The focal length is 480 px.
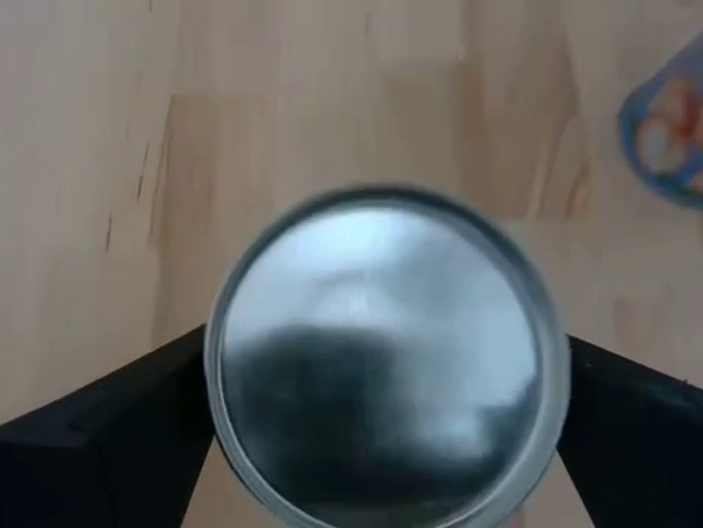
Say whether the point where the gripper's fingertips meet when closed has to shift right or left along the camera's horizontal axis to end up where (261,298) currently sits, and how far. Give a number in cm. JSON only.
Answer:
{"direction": "left", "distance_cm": 2.5}

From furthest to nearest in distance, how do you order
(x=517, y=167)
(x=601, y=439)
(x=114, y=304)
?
(x=517, y=167) > (x=114, y=304) > (x=601, y=439)

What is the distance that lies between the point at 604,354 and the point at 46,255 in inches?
7.56

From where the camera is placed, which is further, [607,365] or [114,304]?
[114,304]

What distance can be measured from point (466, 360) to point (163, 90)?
183mm

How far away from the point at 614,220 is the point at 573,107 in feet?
0.186

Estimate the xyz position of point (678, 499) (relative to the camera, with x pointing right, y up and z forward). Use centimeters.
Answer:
(4.7, -3.3, 6.7)

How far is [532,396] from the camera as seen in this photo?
8.4cm

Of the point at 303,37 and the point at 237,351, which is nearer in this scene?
the point at 237,351

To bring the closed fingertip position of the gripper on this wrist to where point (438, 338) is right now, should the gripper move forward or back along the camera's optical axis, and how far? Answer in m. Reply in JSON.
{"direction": "back", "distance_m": 0.022}

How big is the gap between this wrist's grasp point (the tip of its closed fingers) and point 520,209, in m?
0.124

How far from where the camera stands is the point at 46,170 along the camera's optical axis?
0.627ft

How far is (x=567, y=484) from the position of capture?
0.581 feet

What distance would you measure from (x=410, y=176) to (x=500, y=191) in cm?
4.0

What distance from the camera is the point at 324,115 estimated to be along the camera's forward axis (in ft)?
0.687

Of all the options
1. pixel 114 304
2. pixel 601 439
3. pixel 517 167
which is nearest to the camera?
pixel 601 439

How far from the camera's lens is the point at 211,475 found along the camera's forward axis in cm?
16.6

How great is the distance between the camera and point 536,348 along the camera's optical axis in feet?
0.284

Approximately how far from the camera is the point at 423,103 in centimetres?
21.5

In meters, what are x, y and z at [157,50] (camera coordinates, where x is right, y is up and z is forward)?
(-0.087, 0.095, 0.211)

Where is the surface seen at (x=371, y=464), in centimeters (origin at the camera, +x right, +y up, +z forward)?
(0.3, -3.4, 8.1)

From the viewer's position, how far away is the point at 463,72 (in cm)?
22.2

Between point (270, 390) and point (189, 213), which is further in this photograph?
point (189, 213)

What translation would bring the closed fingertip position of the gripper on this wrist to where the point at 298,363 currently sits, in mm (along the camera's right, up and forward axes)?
(-18, 2, -24)

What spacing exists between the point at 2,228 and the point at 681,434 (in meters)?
0.222

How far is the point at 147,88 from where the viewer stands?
8.08 inches

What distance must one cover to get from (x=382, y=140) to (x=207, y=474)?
0.150 meters
